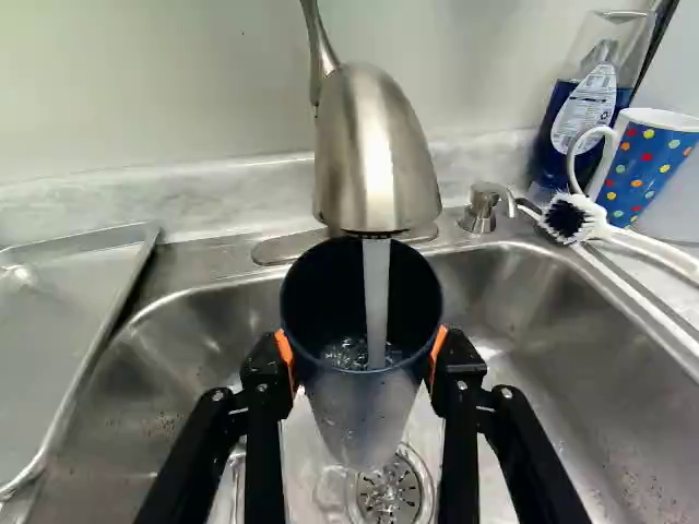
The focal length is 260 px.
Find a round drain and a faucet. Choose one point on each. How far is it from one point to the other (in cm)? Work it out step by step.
Round drain: at (394, 493), depth ~ 33.0 cm
Faucet: at (486, 193), depth ~ 34.3 cm
Offset across the image ~ 40.7 cm
Depth offset = 34.3 - 33.0 = 1.3 cm
Straight-line distance = sqrt(offset across the image**2 + depth offset**2) = sqrt(40.7**2 + 1.3**2) = 40.7 cm
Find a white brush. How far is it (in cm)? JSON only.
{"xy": [571, 218], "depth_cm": 32.3}
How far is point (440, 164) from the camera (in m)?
0.403
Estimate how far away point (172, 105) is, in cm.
31.0
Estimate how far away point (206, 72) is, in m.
0.296
